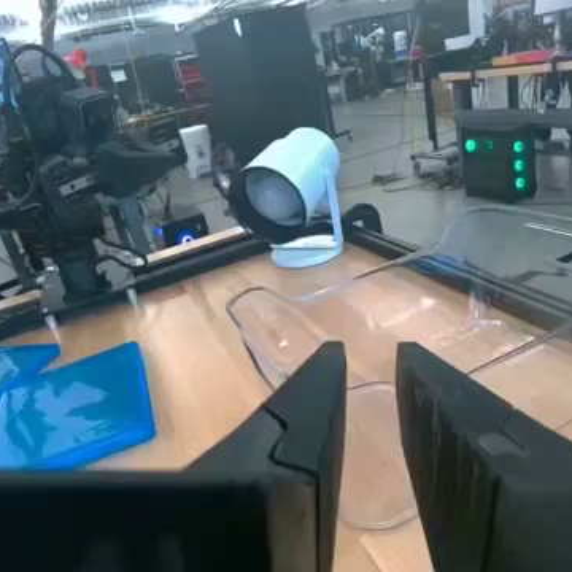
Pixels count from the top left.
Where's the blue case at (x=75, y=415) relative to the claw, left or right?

Left!

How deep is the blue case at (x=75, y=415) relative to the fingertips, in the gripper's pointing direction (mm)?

Close to 282 mm.

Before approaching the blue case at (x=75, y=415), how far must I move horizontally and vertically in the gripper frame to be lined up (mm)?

Go 231 mm left and 205 mm down.

